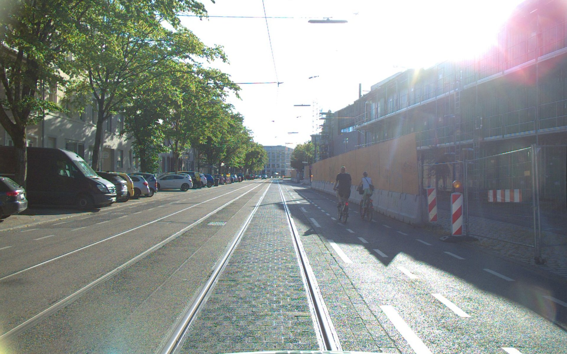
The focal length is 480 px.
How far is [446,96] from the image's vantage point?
92.8ft

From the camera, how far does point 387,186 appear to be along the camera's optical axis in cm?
2069

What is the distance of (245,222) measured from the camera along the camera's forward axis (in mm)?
15182

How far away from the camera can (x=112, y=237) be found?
11.3m

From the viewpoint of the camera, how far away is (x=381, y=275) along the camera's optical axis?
750 cm

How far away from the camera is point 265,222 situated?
1514 centimetres

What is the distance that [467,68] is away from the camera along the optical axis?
2812cm

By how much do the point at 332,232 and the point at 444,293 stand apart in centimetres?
671

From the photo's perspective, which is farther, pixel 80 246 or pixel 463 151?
pixel 463 151

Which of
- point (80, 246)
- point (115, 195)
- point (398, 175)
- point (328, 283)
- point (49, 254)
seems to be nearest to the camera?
point (328, 283)

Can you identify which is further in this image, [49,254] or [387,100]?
[387,100]

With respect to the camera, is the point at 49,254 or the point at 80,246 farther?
the point at 80,246

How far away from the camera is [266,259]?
8523 mm

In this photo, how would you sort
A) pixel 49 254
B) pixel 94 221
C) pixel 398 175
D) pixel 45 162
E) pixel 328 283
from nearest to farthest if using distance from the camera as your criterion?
pixel 328 283 → pixel 49 254 → pixel 94 221 → pixel 398 175 → pixel 45 162

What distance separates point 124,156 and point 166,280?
134 ft

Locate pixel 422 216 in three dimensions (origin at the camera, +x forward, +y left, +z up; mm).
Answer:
(15782, -4450, -1337)

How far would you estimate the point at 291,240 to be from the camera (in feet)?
36.6

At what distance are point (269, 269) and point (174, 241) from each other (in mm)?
3779

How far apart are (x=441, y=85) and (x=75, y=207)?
23188 millimetres

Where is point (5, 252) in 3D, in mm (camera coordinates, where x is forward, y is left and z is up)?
(9139, 5415, -1442)

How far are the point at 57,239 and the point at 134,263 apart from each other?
3.88 meters

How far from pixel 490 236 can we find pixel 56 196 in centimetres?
1742

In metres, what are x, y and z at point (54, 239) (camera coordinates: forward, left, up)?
(11.10, 5.44, -1.46)
